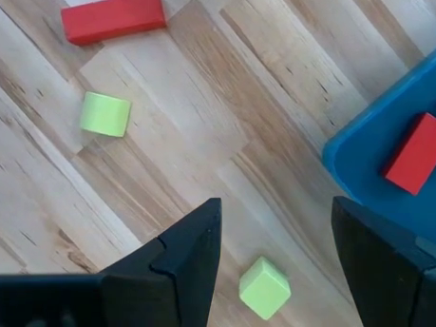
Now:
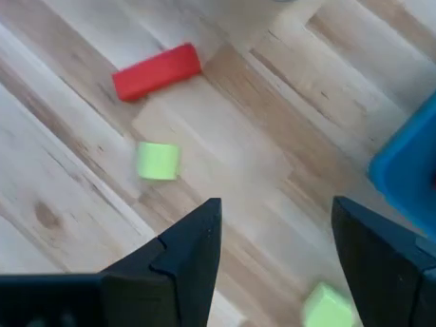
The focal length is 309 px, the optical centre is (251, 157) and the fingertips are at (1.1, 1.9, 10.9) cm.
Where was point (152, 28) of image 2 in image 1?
out of view
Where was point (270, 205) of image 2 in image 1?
[220, 176]
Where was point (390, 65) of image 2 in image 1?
[356, 50]
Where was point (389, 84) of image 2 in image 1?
[353, 69]
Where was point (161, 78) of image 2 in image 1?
[119, 24]
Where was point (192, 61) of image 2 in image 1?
[156, 11]
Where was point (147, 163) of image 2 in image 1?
[93, 116]
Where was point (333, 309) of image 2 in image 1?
[270, 284]
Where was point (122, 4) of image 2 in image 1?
out of view
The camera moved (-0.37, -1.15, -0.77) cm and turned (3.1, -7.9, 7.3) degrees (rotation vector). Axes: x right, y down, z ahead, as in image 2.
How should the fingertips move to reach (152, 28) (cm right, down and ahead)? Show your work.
Same point in image 1: out of view, so can't triangulate
Depth ≈ 27.9 cm
Right of the camera ≈ -9.0 cm
Down from the camera ≈ -11.8 cm
From the fingertips = (right, down, depth) - fingertips = (-9.0, -11.8, 27.9) - (1.1, 1.9, 10.9) = (-10.1, -13.7, 17.0) cm
Would closing now pinch that exact spot? no
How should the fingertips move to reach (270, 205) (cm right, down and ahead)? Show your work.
Same point in image 1: (220, 176)
Lens distortion: small, but the shift is too small to rely on once the turn is undone
Depth ≈ 26.9 cm
Right of the camera = (x - centre x) · depth / focal length = (270 - 251) · 26.9 / 309 = 1.7 cm
Down from the camera = (y - centre y) · depth / focal length = (205 - 157) · 26.9 / 309 = 4.2 cm
From the fingertips = (right, down, depth) - fingertips = (1.7, 4.2, 26.9) - (1.1, 1.9, 10.9) = (0.6, 2.3, 16.0) cm
Would closing now pinch that exact spot? no
